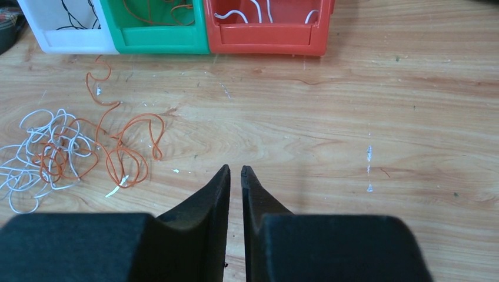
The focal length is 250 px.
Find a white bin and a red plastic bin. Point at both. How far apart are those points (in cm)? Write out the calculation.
White bin: at (68, 40), depth ≈ 31.6 cm
Red plastic bin: at (288, 36), depth ≈ 24.3 cm
Difference across the image ≈ 26.7 cm
Depth difference = 31.6 - 24.3 = 7.3 cm
Distance = √(difference across the image² + depth difference²) = √(26.7² + 7.3²) = 27.7 cm
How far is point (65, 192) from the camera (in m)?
0.291
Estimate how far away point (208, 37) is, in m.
0.263
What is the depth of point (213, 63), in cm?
30.1
